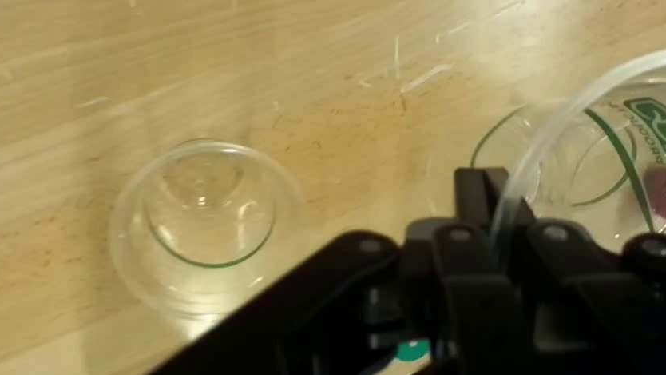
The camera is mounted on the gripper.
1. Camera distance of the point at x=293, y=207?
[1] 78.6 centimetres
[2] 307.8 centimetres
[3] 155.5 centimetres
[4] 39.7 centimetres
[4]
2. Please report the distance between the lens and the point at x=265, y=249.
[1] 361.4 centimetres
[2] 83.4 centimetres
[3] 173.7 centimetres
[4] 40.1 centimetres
[4]
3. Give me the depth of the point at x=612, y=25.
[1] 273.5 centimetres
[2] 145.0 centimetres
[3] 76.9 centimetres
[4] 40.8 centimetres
[4]
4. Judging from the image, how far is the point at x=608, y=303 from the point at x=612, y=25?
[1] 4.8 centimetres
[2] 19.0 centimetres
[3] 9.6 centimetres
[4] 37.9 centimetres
[4]
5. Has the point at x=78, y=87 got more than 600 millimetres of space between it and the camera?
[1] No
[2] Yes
[1]
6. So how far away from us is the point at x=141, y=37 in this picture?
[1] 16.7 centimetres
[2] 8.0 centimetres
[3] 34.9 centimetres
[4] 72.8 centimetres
[3]
